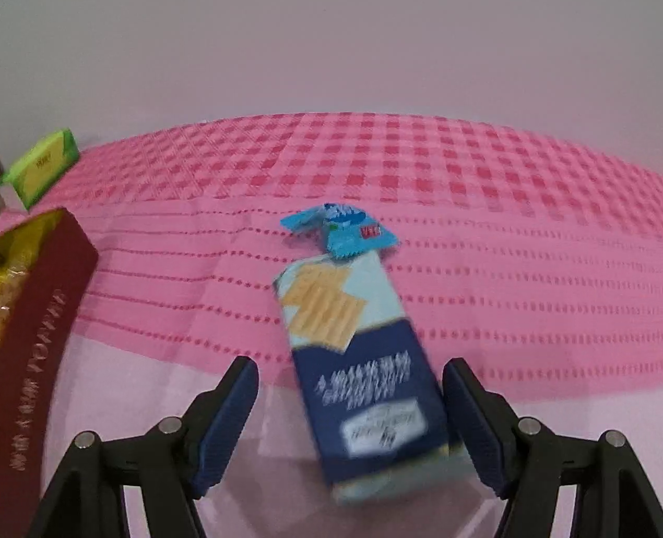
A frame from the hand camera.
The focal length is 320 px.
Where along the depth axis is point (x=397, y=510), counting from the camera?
~9.6 cm
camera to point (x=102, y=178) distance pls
~30.6 cm
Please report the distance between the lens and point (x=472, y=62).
~26.0 cm
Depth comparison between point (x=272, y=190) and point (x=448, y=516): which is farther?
point (x=272, y=190)
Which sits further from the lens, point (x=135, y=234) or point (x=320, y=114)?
point (x=320, y=114)
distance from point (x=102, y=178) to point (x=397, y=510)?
~42.2 cm
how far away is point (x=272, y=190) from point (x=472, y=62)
~24.7 cm
